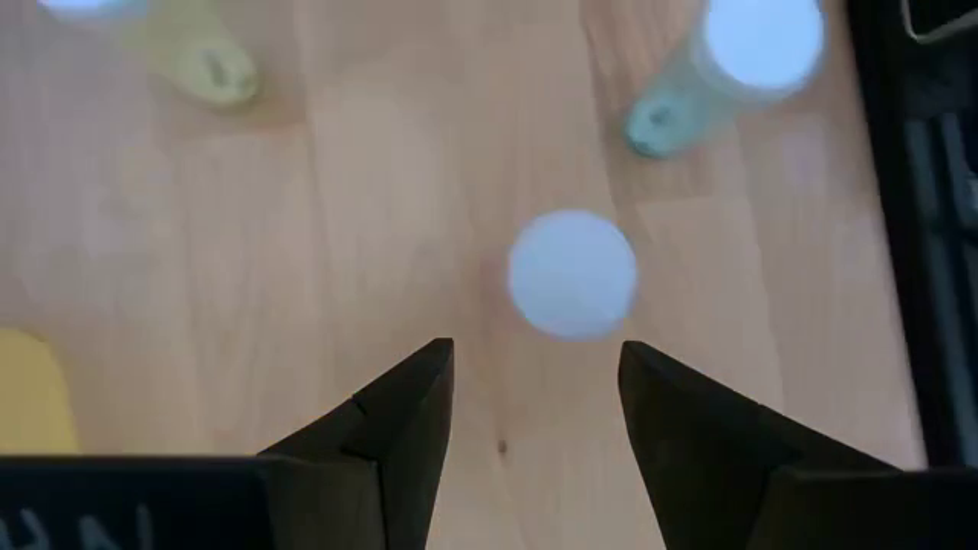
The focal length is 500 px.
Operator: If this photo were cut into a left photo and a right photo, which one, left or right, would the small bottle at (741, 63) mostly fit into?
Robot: right
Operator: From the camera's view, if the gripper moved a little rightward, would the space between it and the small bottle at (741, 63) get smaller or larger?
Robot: smaller
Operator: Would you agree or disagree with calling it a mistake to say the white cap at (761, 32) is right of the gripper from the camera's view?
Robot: disagree
